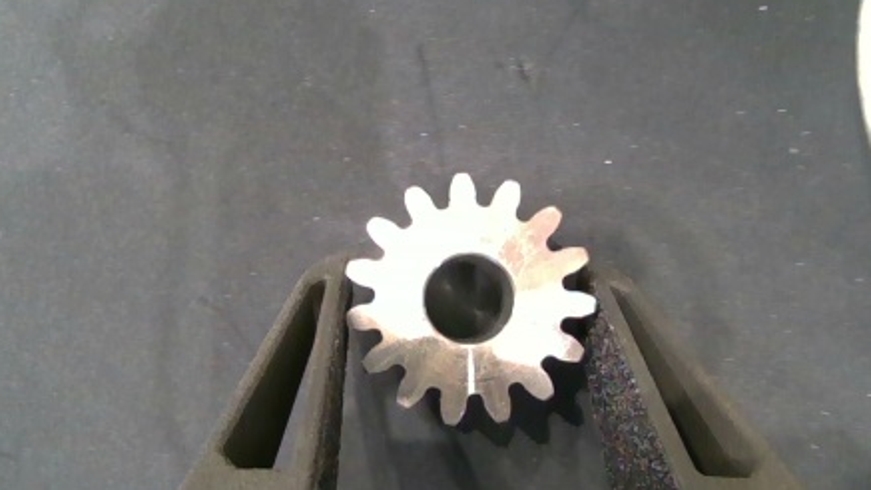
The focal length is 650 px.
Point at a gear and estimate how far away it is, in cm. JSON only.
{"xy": [469, 309], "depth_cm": 12.1}
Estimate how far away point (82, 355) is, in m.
0.140
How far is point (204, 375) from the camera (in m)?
0.138
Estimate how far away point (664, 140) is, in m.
0.132
